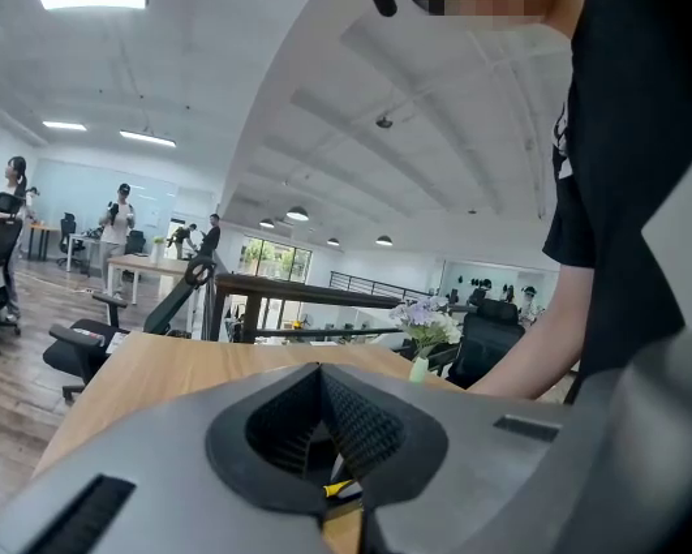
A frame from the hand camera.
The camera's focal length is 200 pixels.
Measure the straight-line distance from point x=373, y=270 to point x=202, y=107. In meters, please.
6.565 m.
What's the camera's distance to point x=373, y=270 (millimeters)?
7000 mm.
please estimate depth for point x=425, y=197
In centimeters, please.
505.2 cm.
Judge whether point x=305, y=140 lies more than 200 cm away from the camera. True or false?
True.
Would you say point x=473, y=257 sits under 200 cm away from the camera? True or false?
False.
